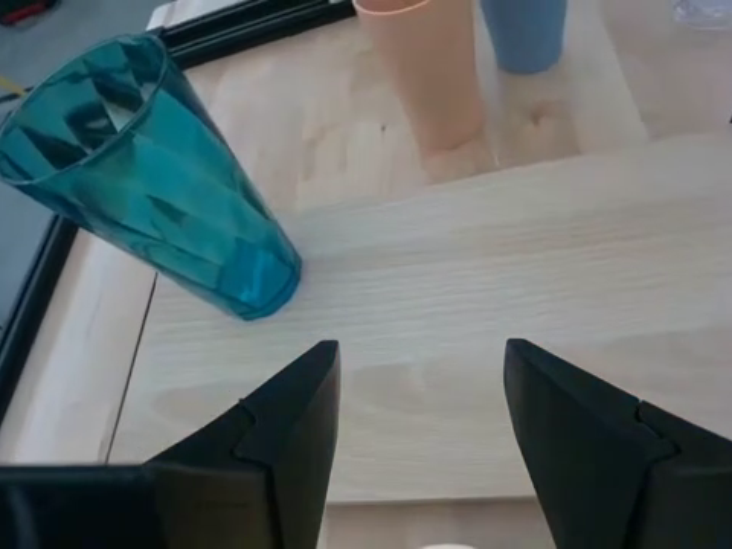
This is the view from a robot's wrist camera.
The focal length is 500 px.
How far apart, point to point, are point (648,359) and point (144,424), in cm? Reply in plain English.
Straight line: 29.2 centimetres.
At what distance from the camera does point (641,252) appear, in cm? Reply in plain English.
Maybe 26.0 centimetres.
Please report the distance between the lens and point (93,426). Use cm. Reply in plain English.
Around 38.1 centimetres.
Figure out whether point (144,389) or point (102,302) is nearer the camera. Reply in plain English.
point (144,389)
